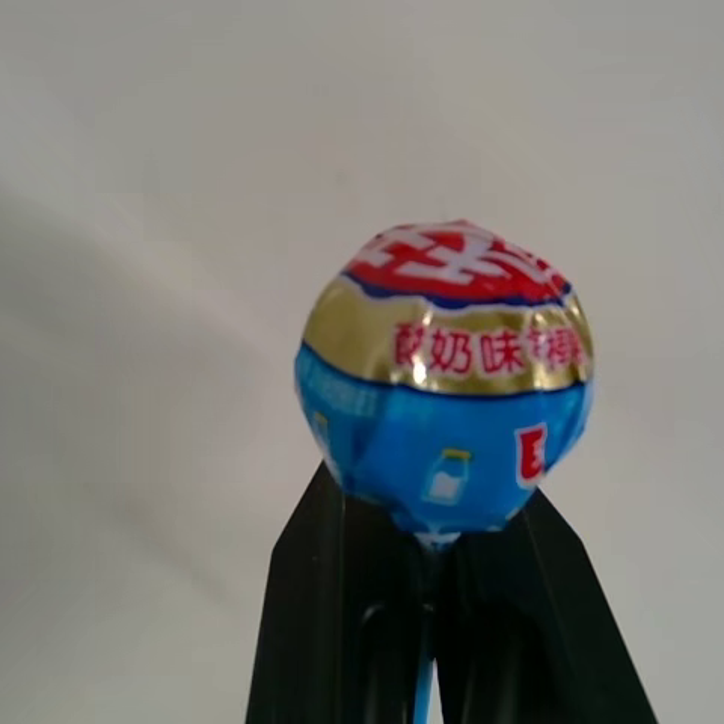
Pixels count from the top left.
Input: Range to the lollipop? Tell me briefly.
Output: 0.059 m.
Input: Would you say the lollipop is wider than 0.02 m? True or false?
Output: True
